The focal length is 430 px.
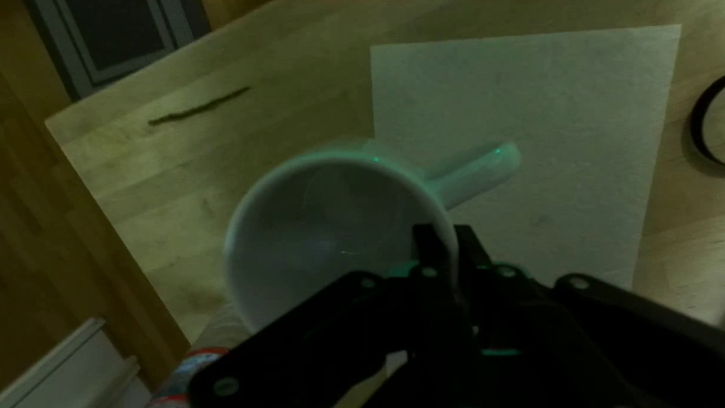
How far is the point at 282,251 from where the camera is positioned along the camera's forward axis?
0.191 meters

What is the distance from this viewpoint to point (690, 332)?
99mm

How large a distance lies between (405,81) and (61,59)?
1.360m

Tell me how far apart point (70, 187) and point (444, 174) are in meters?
1.579

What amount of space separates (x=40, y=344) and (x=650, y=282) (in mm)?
2067

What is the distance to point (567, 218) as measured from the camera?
0.961ft

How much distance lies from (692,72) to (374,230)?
0.208 metres

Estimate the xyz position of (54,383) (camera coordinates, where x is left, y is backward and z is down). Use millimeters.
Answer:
(973, -1368, 570)

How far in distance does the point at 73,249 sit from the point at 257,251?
5.394 feet

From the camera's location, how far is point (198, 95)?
0.300 meters

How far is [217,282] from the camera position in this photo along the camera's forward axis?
35.6cm

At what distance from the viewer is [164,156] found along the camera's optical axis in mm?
320

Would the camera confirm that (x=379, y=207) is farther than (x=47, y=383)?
No

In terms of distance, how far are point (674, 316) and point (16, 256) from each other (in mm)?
1960

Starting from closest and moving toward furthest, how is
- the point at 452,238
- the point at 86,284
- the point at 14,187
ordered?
1. the point at 452,238
2. the point at 14,187
3. the point at 86,284

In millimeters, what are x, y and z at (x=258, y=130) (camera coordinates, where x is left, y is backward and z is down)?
(73, -303, -51)

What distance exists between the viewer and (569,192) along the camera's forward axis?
286mm

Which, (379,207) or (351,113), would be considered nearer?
(379,207)

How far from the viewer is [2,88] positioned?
131.5 centimetres

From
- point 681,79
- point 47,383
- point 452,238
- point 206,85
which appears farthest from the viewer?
point 47,383

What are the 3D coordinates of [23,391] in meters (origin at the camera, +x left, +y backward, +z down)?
(0.979, -1.248, 0.540)

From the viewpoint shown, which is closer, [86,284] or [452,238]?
[452,238]

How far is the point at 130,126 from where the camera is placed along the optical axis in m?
0.315
